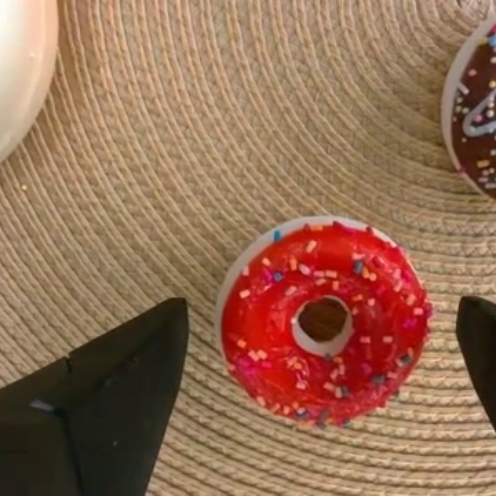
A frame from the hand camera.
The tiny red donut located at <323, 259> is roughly 0.05 m across.
